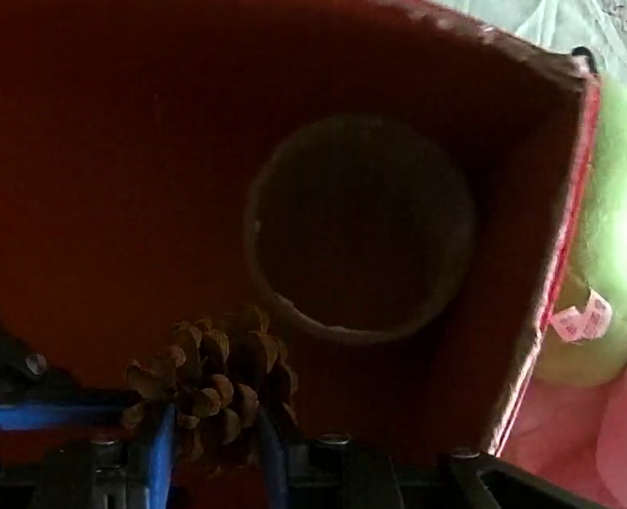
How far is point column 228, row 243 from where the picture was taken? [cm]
24.5

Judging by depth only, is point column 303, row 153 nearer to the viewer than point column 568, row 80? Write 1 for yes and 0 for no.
0

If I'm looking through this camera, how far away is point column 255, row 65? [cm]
18.0

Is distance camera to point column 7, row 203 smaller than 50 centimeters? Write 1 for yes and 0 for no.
1

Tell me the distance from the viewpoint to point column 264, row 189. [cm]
18.9

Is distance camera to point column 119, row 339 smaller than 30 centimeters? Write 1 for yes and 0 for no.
1

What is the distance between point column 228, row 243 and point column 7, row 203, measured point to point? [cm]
10.7

